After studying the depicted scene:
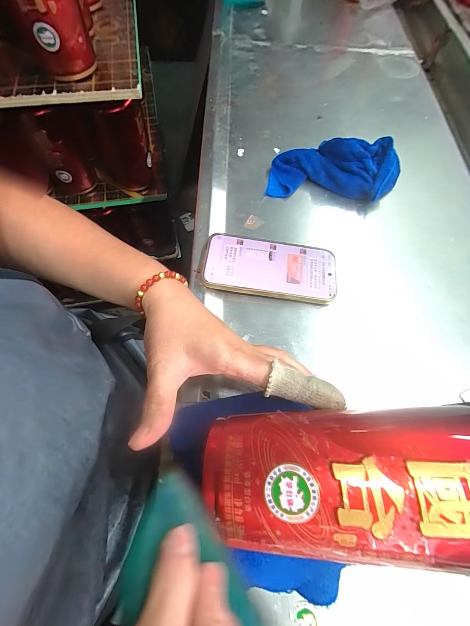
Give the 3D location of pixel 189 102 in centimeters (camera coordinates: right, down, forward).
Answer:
(-25.2, -117.2, 156.5)

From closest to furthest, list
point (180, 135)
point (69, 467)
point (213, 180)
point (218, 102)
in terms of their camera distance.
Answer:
1. point (69, 467)
2. point (213, 180)
3. point (218, 102)
4. point (180, 135)

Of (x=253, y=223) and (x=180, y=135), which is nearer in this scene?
(x=253, y=223)

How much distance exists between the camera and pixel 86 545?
0.215 m

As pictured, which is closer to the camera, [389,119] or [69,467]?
[69,467]

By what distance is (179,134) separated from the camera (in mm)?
1650

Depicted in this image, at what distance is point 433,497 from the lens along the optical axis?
13.5 centimetres

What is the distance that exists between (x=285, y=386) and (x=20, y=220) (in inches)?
10.67

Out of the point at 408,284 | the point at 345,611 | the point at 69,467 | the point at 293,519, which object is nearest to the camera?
the point at 293,519

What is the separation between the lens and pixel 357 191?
15.41 inches

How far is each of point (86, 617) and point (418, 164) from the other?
64.6 centimetres

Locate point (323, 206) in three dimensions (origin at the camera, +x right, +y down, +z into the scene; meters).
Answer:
(0.126, -0.153, 0.403)

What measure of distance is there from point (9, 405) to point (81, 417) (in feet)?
0.139

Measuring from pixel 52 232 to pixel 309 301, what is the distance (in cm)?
26.9

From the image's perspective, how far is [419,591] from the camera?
24.2 centimetres

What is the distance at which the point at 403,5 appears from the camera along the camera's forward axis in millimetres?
590

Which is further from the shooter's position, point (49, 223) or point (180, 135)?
point (180, 135)

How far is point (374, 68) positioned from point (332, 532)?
2.309ft

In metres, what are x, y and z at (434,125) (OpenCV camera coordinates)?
(0.324, -0.306, 0.457)

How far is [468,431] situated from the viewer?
0.159m

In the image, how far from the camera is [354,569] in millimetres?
252

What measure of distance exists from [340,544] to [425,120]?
0.603m

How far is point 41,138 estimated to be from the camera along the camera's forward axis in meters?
0.465
